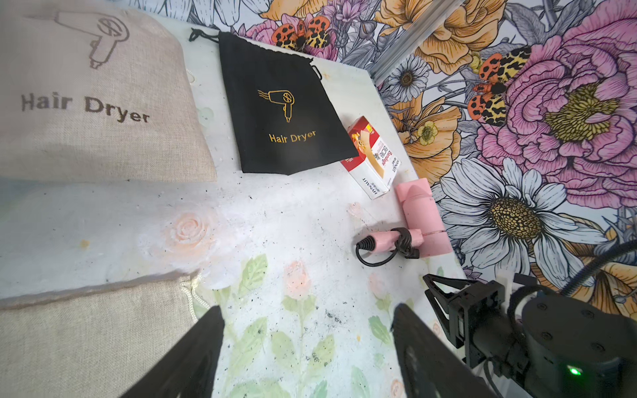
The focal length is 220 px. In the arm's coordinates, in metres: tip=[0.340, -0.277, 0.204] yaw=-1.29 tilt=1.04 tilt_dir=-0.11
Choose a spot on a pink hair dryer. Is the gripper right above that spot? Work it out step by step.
Pink hair dryer: pixel (423, 241)
Where the gripper would land: (215, 313)
Error right in the picture ≈ 0.362 m
Error up in the picture ≈ 0.115 m
Picture right, in the arm's axes = (cos(yaw), sin(yaw)) = (cos(-1.29), sin(-1.29)) = (0.277, -0.961)
Picture up, in the arm's axes = (-sin(yaw), cos(yaw)) = (0.961, 0.277)
Move = error right × picture right + error up × picture up = 0.362 × (0.277, -0.961) + 0.115 × (0.961, 0.277) = (0.211, -0.316) m
Target = tip + move = (0.340, -0.277) + (0.211, -0.316) = (0.551, -0.593) m
Distance to move = √(0.211² + (-0.316)²) = 0.380 m
Lined up (within 0.02 m)? 0.380 ≥ 0.02, so no
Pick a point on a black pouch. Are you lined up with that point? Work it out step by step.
Black pouch: pixel (290, 134)
Where the gripper would land: (215, 313)
Error right in the picture ≈ 0.081 m
Error up in the picture ≈ 0.266 m
Picture right, in the arm's axes = (cos(yaw), sin(yaw)) = (cos(-1.29), sin(-1.29)) = (0.277, -0.961)
Picture up, in the arm's axes = (-sin(yaw), cos(yaw)) = (0.961, 0.277)
Move = error right × picture right + error up × picture up = 0.081 × (0.277, -0.961) + 0.266 × (0.961, 0.277) = (0.278, -0.004) m
Target = tip + move = (0.340, -0.277) + (0.278, -0.004) = (0.618, -0.281) m
Distance to move = √(0.278² + (-0.004)²) = 0.278 m
Lined up (within 0.02 m)? 0.278 ≥ 0.02, so no
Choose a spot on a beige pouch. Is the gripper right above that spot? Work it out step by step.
Beige pouch: pixel (98, 111)
Where the gripper would land: (215, 313)
Error right in the picture ≈ -0.135 m
Error up in the picture ≈ 0.147 m
Picture right, in the arm's axes = (cos(yaw), sin(yaw)) = (cos(-1.29), sin(-1.29)) = (0.277, -0.961)
Picture up, in the arm's axes = (-sin(yaw), cos(yaw)) = (0.961, 0.277)
Move = error right × picture right + error up × picture up = -0.135 × (0.277, -0.961) + 0.147 × (0.961, 0.277) = (0.104, 0.170) m
Target = tip + move = (0.340, -0.277) + (0.104, 0.170) = (0.444, -0.107) m
Distance to move = √(0.104² + 0.170²) = 0.199 m
Lined up (within 0.02 m)? 0.199 ≥ 0.02, so no
